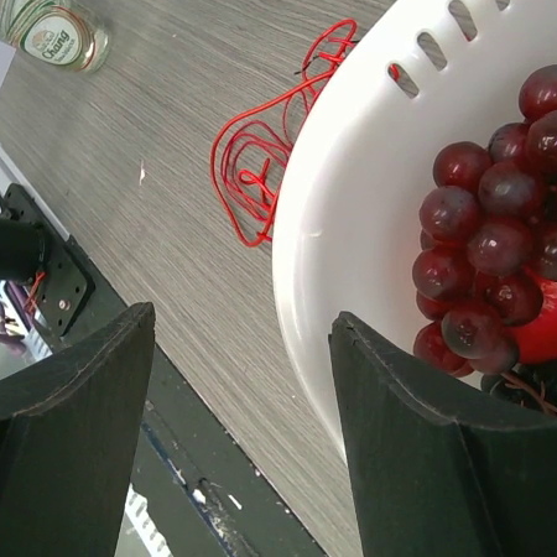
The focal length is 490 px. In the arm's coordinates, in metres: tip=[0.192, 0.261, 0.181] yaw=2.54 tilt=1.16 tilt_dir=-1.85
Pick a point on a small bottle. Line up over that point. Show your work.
Small bottle: at (12, 5)
Going straight down, the gripper lands at: (275, 321)
Error right in the picture: about -0.288 m
Error up in the picture: about 0.277 m
Picture right, in the arm's axes = (cos(yaw), sin(yaw)) = (cos(2.54), sin(2.54)) = (-0.824, 0.566)
Picture up, in the arm's axes = (-sin(yaw), cos(yaw)) = (-0.566, -0.824)
Move = error right * picture right + error up * picture up = -0.288 * (-0.824, 0.566) + 0.277 * (-0.566, -0.824) = (0.081, -0.391) m
Goal = tip + move = (0.192, 0.261) + (0.081, -0.391) = (0.273, -0.130) m
Length of the move = sqrt(0.081^2 + (-0.391)^2) = 0.399 m
Lined up already (within 0.02 m)? 0.399 >= 0.02, so no
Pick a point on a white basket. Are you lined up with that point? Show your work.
White basket: at (359, 173)
Going straight down, the gripper lands at: (275, 321)
Error right in the picture: about 0.028 m
Error up in the picture: about 0.049 m
Picture right, in the arm's axes = (cos(yaw), sin(yaw)) = (cos(2.54), sin(2.54)) = (-0.824, 0.566)
Picture up, in the arm's axes = (-sin(yaw), cos(yaw)) = (-0.566, -0.824)
Move = error right * picture right + error up * picture up = 0.028 * (-0.824, 0.566) + 0.049 * (-0.566, -0.824) = (-0.051, -0.025) m
Goal = tip + move = (0.192, 0.261) + (-0.051, -0.025) = (0.141, 0.236) m
Length of the move = sqrt((-0.051)^2 + (-0.025)^2) = 0.057 m
Lined up (within 0.02 m)? 0.057 >= 0.02, so no
